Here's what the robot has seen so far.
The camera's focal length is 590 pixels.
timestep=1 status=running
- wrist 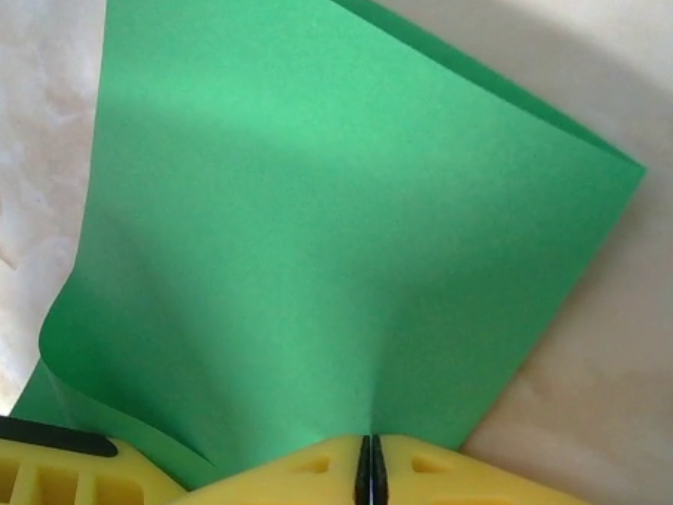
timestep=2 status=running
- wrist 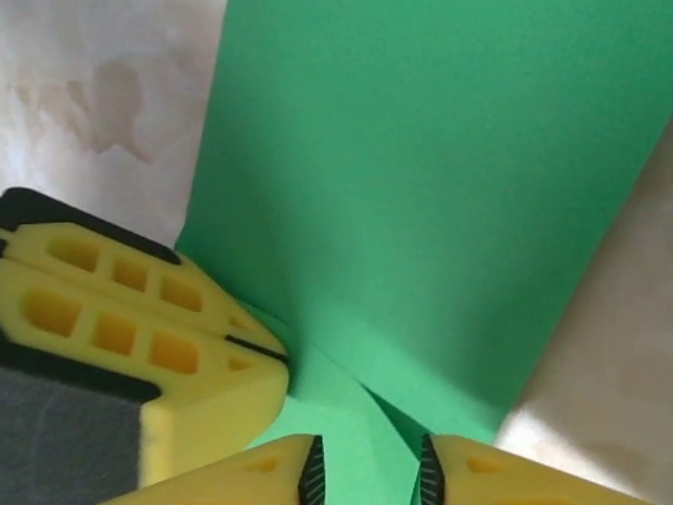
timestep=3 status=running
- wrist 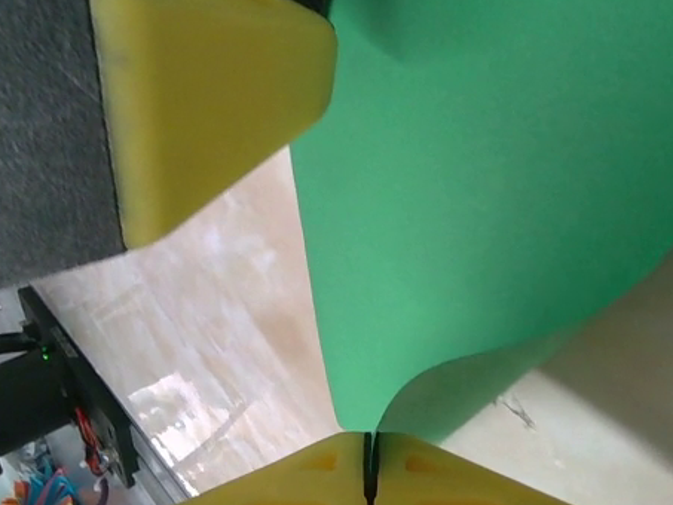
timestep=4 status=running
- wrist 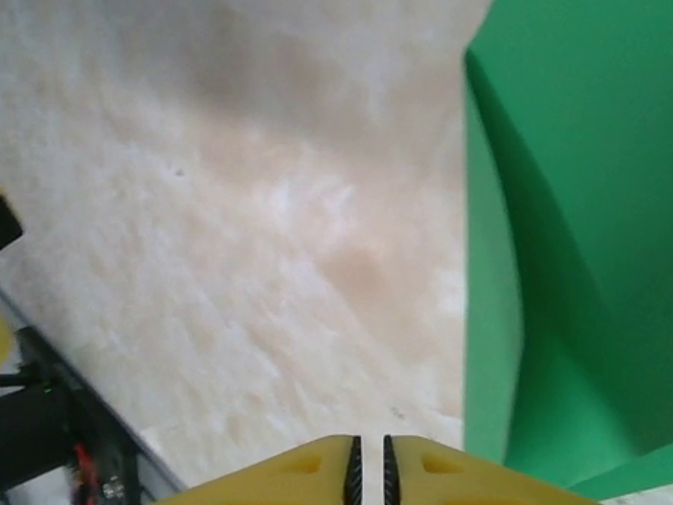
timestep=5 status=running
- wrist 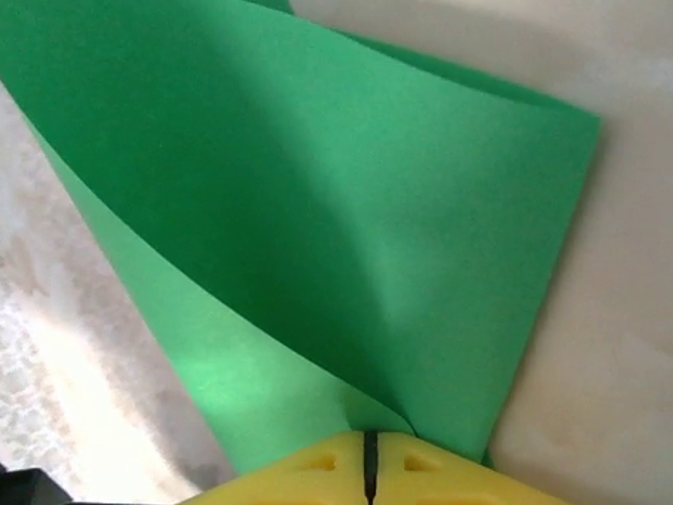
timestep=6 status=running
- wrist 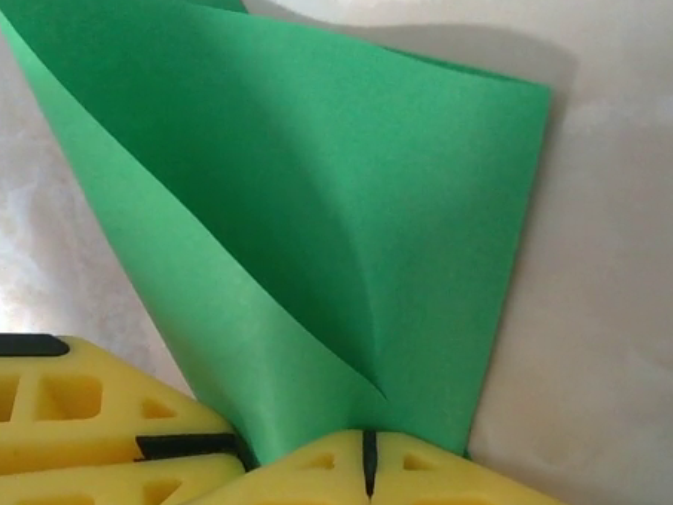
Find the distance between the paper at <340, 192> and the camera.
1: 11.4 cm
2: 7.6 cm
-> 2
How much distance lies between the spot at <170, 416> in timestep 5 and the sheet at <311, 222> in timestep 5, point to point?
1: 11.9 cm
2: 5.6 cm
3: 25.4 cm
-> 1
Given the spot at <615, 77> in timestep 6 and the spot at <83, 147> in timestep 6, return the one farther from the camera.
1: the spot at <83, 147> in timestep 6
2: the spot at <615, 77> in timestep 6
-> 1
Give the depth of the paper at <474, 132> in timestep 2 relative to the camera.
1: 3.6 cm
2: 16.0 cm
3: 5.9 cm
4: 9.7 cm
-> 4
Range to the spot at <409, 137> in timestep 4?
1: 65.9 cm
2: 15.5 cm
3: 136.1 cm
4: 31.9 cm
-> 2
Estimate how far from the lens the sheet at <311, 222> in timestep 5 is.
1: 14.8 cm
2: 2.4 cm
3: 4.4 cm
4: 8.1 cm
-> 4
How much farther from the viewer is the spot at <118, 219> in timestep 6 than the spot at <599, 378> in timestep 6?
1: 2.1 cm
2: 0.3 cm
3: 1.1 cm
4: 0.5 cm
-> 1
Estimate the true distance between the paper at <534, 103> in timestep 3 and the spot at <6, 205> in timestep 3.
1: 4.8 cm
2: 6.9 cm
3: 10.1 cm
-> 2
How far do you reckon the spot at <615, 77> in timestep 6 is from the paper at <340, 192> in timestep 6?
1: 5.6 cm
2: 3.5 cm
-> 2
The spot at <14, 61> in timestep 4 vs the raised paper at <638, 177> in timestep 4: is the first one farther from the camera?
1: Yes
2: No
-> 1
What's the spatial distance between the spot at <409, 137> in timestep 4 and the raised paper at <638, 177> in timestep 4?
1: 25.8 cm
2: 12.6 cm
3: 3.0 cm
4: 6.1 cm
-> 4
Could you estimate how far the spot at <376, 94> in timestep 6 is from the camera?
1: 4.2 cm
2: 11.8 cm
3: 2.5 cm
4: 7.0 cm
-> 4
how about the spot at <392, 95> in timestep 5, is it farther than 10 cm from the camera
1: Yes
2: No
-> 2
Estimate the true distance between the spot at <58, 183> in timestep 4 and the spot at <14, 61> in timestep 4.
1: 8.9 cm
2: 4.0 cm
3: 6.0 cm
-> 1
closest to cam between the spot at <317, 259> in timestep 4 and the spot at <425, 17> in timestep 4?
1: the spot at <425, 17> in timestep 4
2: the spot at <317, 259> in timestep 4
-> 1
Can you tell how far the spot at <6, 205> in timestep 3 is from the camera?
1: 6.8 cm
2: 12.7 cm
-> 1
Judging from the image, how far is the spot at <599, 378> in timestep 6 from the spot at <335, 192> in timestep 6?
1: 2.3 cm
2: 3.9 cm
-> 2
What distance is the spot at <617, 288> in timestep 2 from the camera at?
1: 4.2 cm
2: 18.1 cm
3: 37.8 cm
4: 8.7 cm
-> 4
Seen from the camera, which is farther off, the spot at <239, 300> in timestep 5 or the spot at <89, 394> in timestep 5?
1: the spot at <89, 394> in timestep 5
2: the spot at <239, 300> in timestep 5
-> 1
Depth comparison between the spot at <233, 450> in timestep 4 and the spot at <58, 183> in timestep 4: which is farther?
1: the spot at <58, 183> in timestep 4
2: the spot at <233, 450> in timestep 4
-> 1
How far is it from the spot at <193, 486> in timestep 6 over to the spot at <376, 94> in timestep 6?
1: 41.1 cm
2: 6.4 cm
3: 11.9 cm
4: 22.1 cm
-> 2
